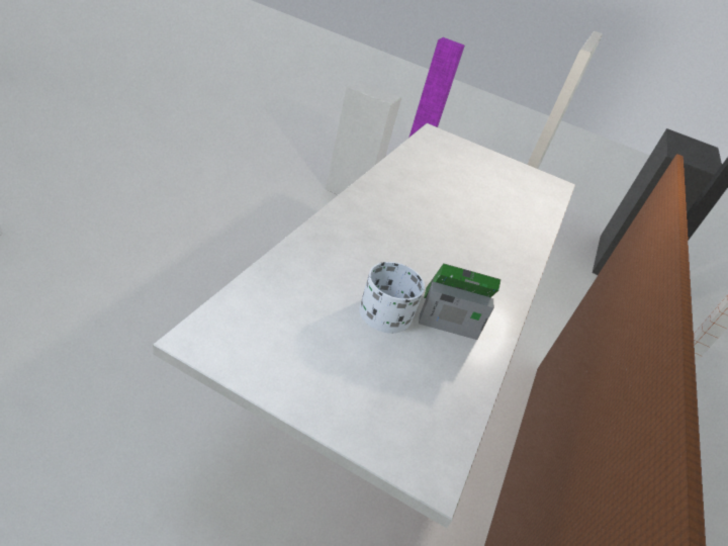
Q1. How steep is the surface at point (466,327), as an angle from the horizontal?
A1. 90 degrees

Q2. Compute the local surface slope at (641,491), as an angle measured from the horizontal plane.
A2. 90 degrees

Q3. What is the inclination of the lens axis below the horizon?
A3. 38 degrees

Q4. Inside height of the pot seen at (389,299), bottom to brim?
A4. 9.1 centimetres

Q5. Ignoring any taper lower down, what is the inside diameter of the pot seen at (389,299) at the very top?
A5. 11.2 centimetres

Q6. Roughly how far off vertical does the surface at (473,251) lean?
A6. 90 degrees

